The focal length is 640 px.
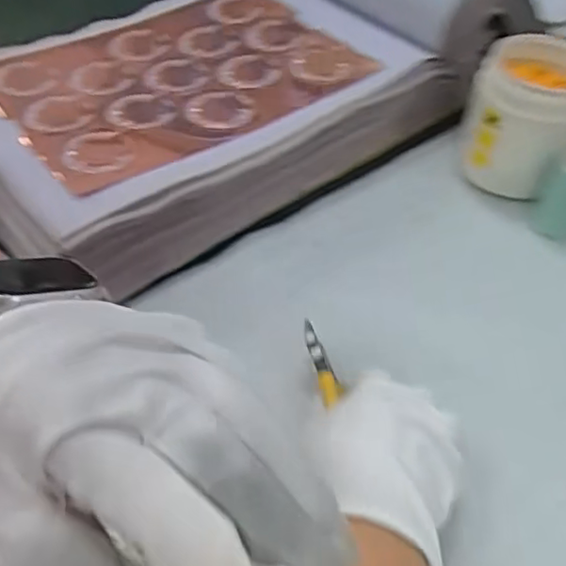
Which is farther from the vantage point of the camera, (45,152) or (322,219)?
(322,219)

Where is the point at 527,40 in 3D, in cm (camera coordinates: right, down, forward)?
(20.3, -20.1, 54.7)

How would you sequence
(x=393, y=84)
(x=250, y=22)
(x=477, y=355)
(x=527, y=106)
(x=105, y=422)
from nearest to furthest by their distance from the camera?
(x=105, y=422) < (x=477, y=355) < (x=527, y=106) < (x=393, y=84) < (x=250, y=22)

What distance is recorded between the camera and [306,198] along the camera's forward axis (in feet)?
1.797

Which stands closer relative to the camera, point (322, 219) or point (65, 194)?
point (65, 194)

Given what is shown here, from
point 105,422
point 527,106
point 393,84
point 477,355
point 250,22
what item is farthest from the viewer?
point 250,22

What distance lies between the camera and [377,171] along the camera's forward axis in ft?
1.916

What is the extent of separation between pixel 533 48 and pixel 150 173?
33.4 cm

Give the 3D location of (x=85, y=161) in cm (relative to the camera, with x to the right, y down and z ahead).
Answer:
(-14.8, -9.0, 47.9)

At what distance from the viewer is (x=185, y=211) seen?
47.3cm

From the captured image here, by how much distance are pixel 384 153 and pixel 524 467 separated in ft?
1.026

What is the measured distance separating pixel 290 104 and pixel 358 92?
60mm

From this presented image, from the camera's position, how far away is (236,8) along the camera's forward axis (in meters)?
0.637

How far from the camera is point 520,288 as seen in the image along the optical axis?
469mm

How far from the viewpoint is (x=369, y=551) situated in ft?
0.910

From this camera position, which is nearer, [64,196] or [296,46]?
[64,196]

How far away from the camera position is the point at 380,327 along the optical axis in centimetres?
47.4

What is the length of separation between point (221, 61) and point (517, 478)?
1.365 ft

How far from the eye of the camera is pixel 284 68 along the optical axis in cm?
57.9

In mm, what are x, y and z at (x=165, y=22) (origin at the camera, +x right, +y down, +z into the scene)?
(-113, -249, 623)

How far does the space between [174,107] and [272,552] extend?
438mm

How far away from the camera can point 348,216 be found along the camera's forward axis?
539 mm

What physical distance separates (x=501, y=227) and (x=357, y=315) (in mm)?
136
